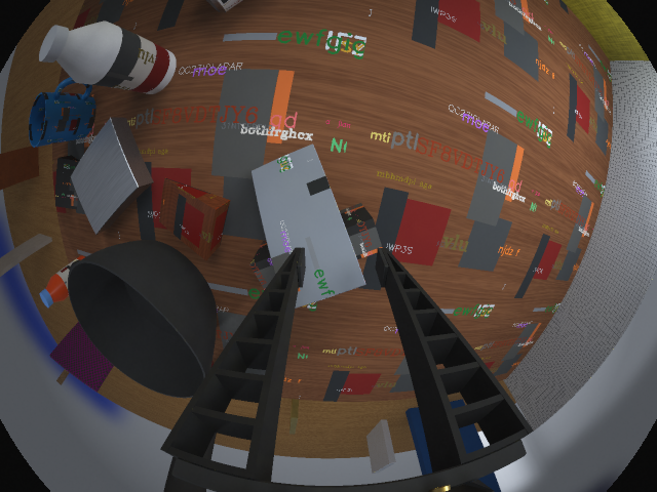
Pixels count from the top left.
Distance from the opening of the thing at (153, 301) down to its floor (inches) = 4.4 inches
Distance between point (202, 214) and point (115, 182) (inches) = 5.6 inches
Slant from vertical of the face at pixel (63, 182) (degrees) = 52°
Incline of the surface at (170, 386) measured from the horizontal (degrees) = 86°
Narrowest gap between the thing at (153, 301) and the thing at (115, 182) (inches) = 1.4 inches
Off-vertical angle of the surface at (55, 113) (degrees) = 0°
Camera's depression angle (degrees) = 66°
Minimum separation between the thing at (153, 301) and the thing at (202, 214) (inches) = 1.0 inches
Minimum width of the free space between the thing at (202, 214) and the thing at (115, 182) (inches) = 0.7 inches
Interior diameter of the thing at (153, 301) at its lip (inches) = 9.1 inches
